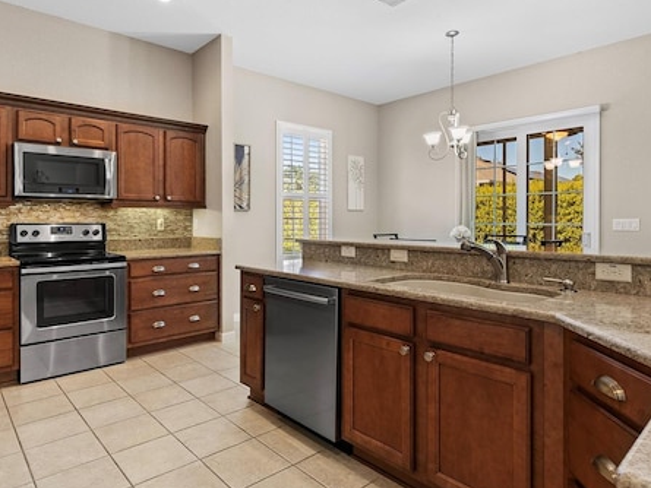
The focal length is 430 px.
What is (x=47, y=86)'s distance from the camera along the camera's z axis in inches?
142

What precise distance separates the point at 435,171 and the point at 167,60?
374 centimetres

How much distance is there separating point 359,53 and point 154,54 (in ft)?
7.18

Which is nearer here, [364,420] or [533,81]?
[364,420]

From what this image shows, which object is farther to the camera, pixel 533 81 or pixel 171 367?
pixel 533 81

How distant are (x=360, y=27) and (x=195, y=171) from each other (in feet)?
7.06

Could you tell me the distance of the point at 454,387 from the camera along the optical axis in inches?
72.4

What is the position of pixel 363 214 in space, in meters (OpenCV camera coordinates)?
(0.56, -0.47, 6.65)

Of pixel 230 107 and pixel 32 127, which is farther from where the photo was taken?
pixel 230 107

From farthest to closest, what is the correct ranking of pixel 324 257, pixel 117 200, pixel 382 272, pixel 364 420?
1. pixel 117 200
2. pixel 324 257
3. pixel 382 272
4. pixel 364 420

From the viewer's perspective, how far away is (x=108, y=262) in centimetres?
349

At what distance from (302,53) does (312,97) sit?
1.21 m

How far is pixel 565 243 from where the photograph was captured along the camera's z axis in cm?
510

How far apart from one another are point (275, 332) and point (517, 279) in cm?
136

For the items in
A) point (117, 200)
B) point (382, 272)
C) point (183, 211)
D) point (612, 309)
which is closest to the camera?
point (612, 309)

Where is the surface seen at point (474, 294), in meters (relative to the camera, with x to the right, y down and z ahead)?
(0.76, 0.26, 2.33)

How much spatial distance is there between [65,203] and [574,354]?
13.1ft

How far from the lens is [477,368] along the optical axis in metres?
1.76

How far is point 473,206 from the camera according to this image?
5.83 m

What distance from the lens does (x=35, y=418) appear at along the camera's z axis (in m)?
2.62

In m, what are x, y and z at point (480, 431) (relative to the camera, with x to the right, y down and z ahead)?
(0.59, 0.72, 1.77)

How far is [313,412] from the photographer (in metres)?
2.43

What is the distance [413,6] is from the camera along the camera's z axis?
3.67m
